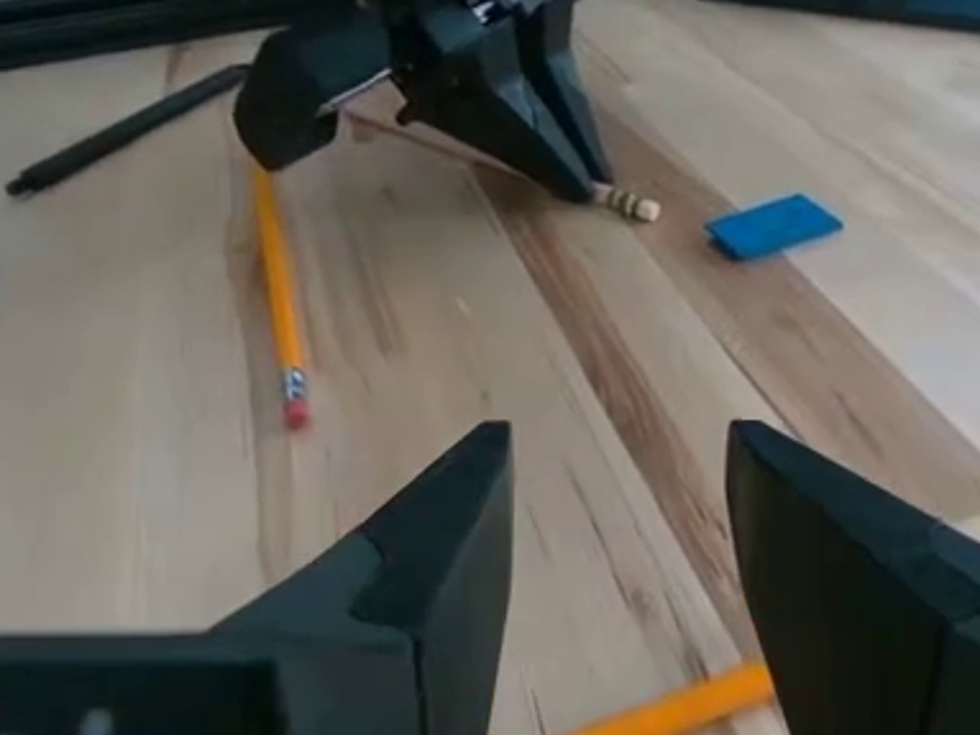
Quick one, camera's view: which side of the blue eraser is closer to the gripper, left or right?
Left
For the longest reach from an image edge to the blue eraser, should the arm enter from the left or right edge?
Left
